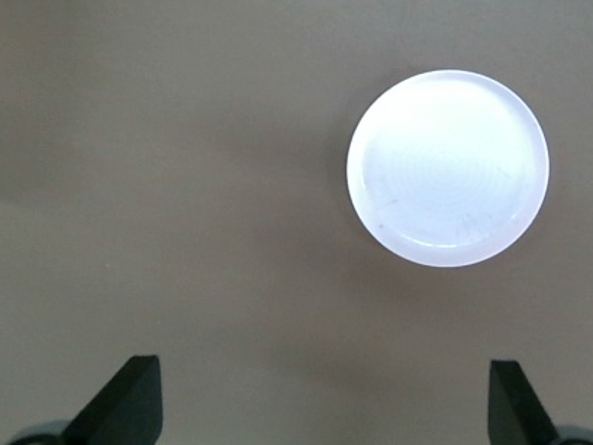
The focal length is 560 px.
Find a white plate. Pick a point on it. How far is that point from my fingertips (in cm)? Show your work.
Where the fingertips would meet: at (330, 373), depth ~ 16.4 cm
White plate: at (448, 148), depth ~ 53.0 cm
Forward = object depth - fingertip depth = 53.0 - 16.4 = 36.6 cm
Right of the fingertips ~ 8.7 cm
Down from the fingertips ~ -7.9 cm
Distance = sqrt(forward**2 + right**2 + down**2) = sqrt(36.6**2 + 8.7**2 + (-7.9)**2) = 38.4 cm
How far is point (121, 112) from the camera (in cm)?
54.4
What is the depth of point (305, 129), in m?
0.54
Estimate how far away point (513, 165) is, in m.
0.53
